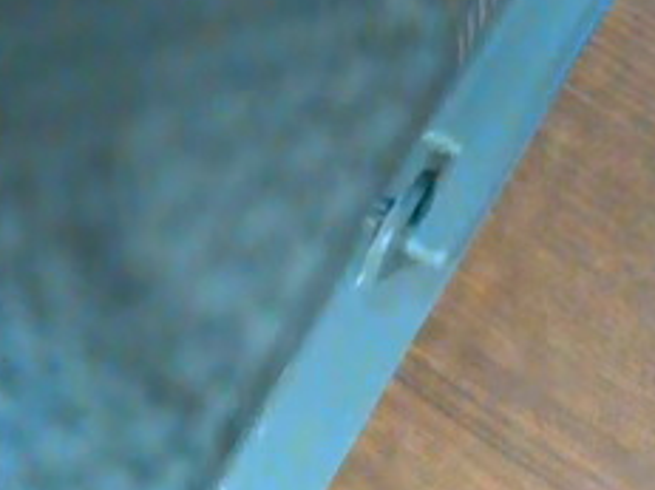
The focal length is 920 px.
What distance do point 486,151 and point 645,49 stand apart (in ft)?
1.082

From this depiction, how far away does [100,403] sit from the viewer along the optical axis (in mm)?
414

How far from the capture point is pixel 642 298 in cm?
42.9

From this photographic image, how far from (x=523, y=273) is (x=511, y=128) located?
0.291 meters

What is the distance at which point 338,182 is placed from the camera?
412mm

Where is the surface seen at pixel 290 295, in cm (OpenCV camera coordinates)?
(-1.6, 2.2, 41.0)

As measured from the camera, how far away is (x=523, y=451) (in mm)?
425

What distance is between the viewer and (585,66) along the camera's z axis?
0.446m

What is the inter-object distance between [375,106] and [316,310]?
0.095 m

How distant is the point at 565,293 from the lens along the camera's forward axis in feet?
1.420

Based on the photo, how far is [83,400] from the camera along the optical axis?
1.360ft

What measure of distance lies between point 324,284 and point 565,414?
12.9cm

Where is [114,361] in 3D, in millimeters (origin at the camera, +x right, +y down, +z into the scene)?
(-94, 52, 415)

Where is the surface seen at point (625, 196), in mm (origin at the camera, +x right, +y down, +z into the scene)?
(143, -23, 436)

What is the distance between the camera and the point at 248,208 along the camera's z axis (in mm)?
415

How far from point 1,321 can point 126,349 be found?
0.059 m

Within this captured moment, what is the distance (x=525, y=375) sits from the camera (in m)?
0.430

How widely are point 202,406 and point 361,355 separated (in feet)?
0.864
